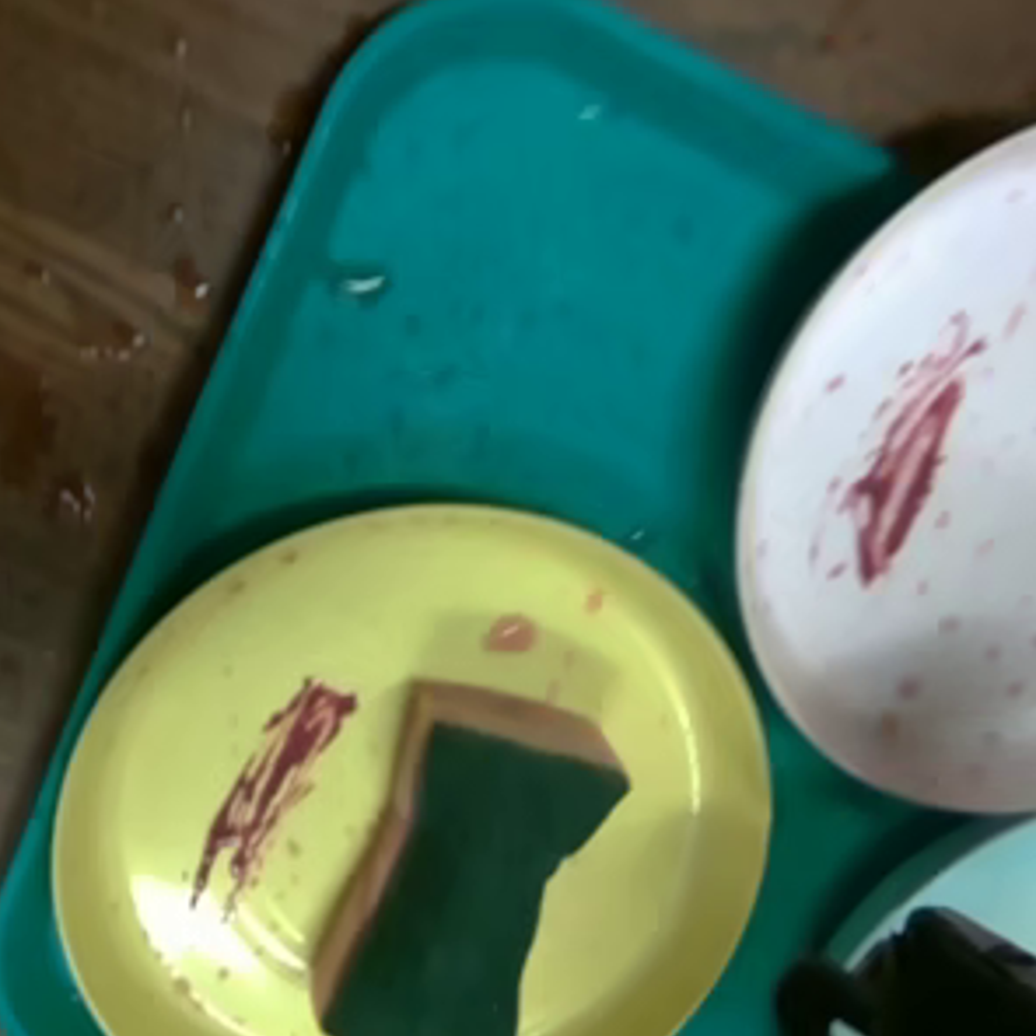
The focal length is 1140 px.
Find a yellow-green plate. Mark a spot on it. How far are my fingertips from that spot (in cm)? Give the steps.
Where the fingertips would meet: pixel (372, 960), depth ~ 9.5 cm
Yellow-green plate: pixel (397, 593), depth ~ 28.8 cm
Ahead = object depth - fingertip depth = 28.8 - 9.5 = 19.3 cm
Right of the fingertips ~ 0.4 cm
Down from the fingertips ~ -2.5 cm
Straight-line distance = sqrt(ahead**2 + right**2 + down**2) = sqrt(19.3**2 + 0.4**2 + (-2.5)**2) = 19.5 cm
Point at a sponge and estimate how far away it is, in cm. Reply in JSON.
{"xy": [505, 796], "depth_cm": 27.7}
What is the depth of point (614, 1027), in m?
0.32
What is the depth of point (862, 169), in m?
0.27
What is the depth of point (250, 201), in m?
0.27
